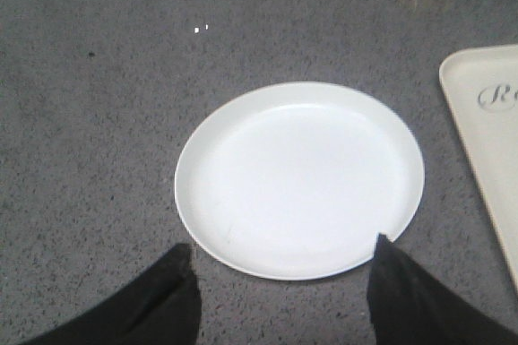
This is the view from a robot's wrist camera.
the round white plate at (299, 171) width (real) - 18.1cm
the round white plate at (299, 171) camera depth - 34.9cm
